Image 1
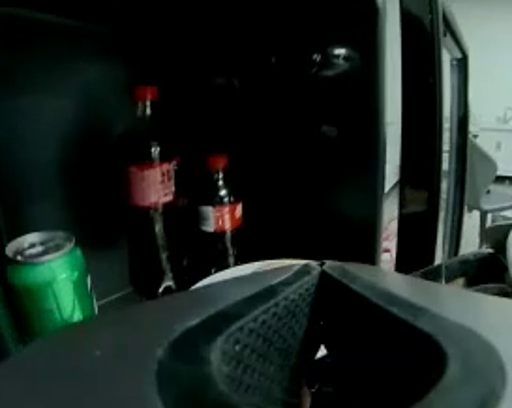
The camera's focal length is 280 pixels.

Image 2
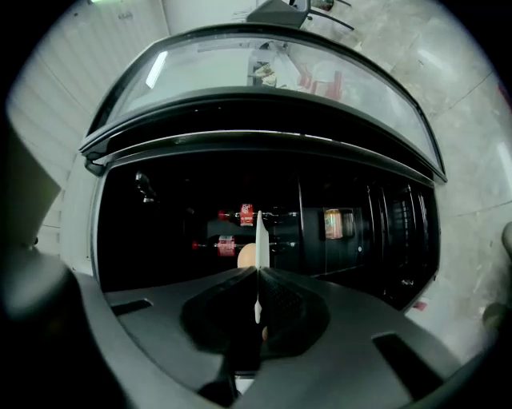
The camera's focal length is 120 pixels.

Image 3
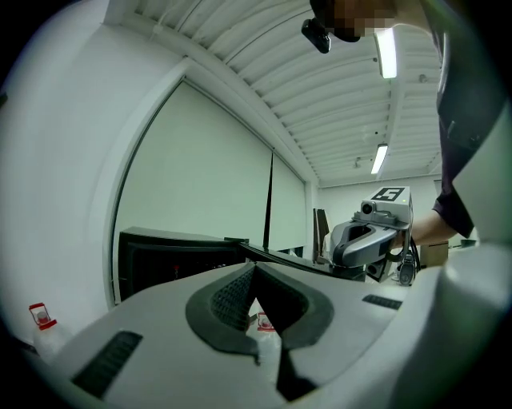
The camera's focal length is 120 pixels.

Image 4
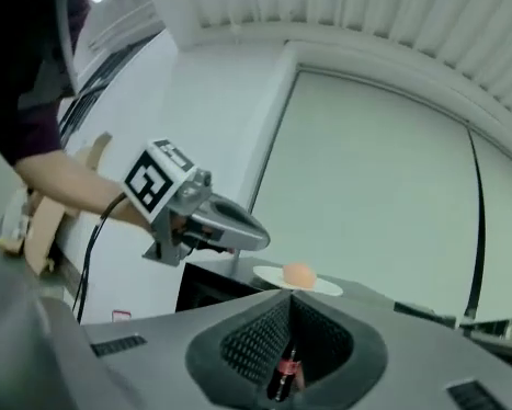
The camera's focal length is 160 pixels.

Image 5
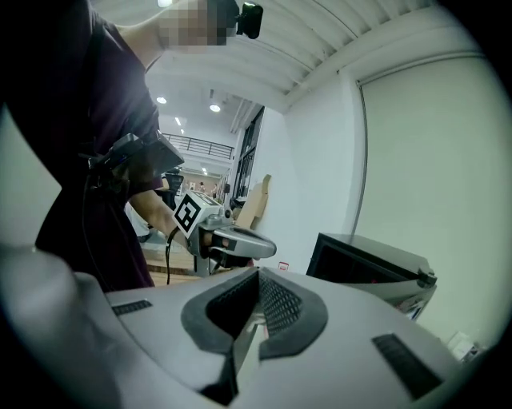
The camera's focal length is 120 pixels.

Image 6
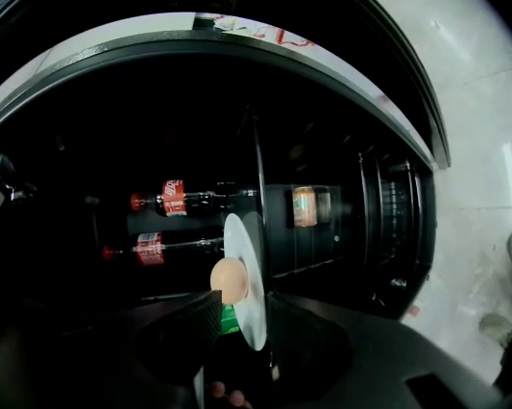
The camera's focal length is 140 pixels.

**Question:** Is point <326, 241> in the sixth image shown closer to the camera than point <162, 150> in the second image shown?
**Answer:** No

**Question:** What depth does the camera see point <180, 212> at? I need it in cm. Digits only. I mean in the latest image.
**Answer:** 21.2

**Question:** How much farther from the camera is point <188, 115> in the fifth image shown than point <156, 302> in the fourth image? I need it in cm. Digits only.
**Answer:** 367.7

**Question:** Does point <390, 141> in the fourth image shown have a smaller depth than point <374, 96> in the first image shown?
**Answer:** No

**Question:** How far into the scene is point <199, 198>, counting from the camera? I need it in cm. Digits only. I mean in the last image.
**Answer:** 22.2

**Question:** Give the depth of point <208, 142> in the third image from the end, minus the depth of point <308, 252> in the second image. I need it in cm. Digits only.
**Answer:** 49.4

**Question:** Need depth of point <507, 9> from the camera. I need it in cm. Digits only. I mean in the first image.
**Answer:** 223.3

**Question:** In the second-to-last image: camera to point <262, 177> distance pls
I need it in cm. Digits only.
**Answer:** 235.0

